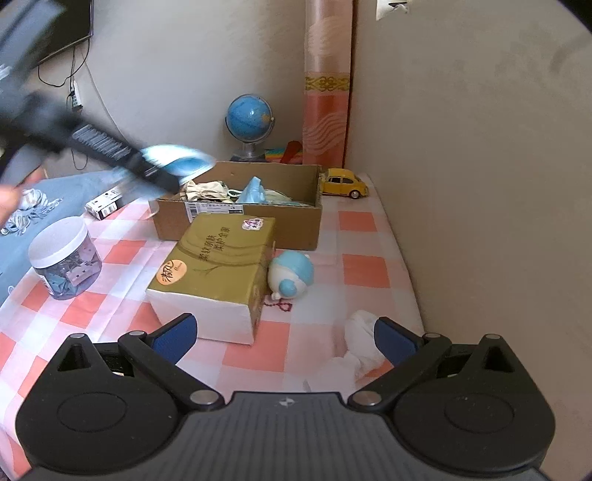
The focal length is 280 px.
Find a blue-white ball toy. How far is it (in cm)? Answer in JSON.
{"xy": [291, 274], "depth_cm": 26.6}
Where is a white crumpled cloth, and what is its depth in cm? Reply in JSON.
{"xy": [361, 340], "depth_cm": 20.7}
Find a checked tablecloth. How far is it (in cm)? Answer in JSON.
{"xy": [259, 355], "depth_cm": 23.4}
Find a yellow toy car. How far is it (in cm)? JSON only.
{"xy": [344, 183], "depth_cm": 46.7}
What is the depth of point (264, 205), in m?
0.314
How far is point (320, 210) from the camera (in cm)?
31.6
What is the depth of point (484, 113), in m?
0.160
